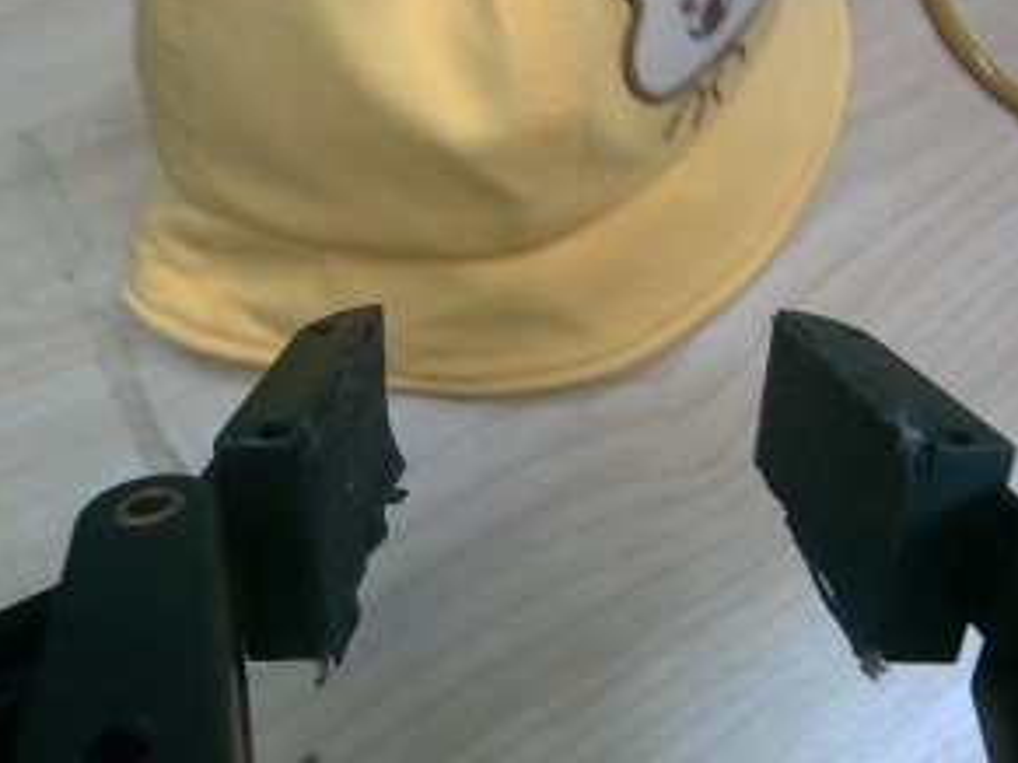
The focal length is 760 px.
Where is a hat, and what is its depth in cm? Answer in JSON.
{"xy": [495, 120], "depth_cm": 13.7}
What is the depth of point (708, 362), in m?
0.193
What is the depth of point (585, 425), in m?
0.188
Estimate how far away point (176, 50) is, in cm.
13.7
